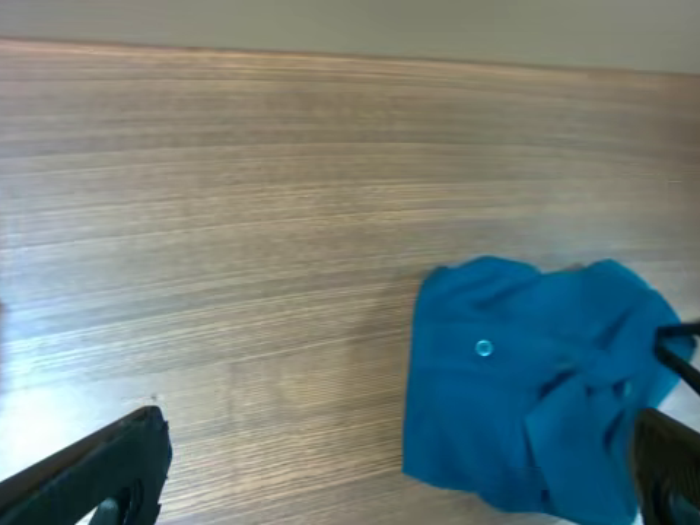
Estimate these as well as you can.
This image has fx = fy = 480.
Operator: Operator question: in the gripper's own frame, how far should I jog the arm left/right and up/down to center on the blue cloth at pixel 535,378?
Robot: Right 10.4 cm, down 16.7 cm
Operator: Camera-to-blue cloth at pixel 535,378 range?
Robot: 36.4 cm
